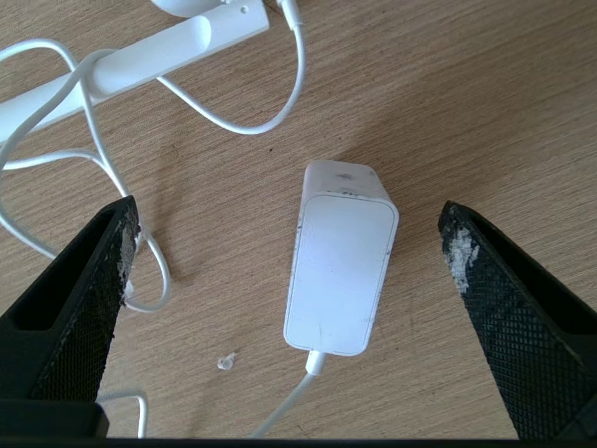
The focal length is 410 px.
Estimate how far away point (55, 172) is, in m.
0.18
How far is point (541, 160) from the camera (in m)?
0.16
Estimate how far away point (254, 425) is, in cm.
17.5
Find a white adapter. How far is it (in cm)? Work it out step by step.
Pixel: (347, 224)
Edges: (294, 252), (387, 265)
Apparent span = √((387 - 294)² + (265 - 252)²) = 94 px
True span ≈ 2.7 cm
Depth = focal length × true span / apparent span = 410 × 2.7 / 94 = 11.8 cm
